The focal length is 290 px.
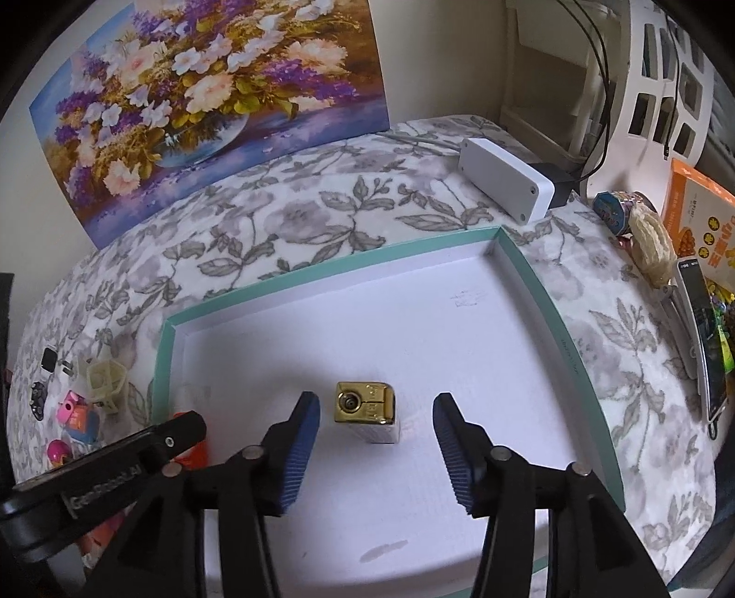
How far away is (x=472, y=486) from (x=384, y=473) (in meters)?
0.099

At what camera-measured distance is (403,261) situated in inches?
8.50

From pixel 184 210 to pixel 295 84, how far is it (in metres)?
0.241

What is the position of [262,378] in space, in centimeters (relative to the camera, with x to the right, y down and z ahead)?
(-7.5, 5.6, 18.9)

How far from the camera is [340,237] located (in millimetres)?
259

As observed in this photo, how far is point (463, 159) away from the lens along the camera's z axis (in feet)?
0.935

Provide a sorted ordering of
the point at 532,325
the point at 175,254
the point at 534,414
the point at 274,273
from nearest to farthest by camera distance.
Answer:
the point at 534,414 → the point at 532,325 → the point at 274,273 → the point at 175,254

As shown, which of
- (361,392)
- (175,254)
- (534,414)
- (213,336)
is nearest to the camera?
(361,392)

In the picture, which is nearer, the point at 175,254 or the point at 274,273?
the point at 274,273

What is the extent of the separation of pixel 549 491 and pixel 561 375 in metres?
0.128

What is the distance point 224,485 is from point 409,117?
53.3 cm

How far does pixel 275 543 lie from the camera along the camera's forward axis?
12.3 cm

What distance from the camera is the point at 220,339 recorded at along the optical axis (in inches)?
8.35

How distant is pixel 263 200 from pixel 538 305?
305mm

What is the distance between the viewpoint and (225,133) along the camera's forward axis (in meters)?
0.328

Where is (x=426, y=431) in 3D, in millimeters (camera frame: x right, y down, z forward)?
(36, 80, 156)

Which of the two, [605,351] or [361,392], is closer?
[361,392]

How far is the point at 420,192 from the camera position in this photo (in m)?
0.284

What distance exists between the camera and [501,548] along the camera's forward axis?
1.46 inches

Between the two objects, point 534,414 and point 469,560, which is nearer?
point 469,560

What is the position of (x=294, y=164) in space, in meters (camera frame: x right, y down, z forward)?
(-0.101, -0.188, 0.357)

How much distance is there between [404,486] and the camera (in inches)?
5.49

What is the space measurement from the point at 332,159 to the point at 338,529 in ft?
1.291
